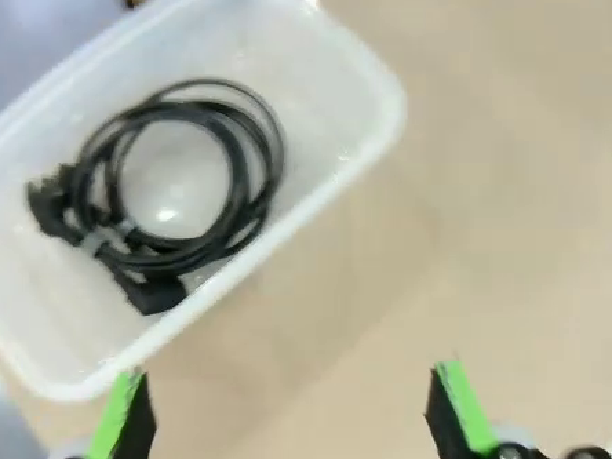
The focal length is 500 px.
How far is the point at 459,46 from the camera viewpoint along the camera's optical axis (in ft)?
1.632

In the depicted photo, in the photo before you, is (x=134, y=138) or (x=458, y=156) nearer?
(x=134, y=138)

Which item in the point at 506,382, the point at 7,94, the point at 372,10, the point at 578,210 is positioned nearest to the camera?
the point at 506,382

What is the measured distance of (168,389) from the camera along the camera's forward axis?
393mm

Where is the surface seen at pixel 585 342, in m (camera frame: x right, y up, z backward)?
(0.269, -0.107, -0.421)

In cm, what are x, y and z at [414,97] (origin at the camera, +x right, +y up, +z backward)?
(10.8, 13.1, -47.7)

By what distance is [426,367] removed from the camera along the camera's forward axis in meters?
0.409

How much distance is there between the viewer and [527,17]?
517 mm

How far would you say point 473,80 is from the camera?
0.487 m

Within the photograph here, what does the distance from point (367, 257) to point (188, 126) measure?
200 millimetres

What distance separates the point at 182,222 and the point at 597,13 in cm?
57.3

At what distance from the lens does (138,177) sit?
0.427 m

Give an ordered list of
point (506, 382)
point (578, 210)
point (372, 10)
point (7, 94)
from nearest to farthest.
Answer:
point (506, 382)
point (578, 210)
point (372, 10)
point (7, 94)

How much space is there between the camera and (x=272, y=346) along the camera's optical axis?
0.407 metres

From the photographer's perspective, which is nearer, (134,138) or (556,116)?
(134,138)

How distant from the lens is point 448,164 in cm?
46.0

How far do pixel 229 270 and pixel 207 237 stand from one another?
3.35 inches

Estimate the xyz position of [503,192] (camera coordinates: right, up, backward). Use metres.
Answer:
(0.191, 0.036, -0.456)

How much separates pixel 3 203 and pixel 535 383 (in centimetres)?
49.7

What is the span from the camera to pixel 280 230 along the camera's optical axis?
1.041ft

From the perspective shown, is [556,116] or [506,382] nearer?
[506,382]

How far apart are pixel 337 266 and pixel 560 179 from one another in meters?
0.250

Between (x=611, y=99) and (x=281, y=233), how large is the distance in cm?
44.2
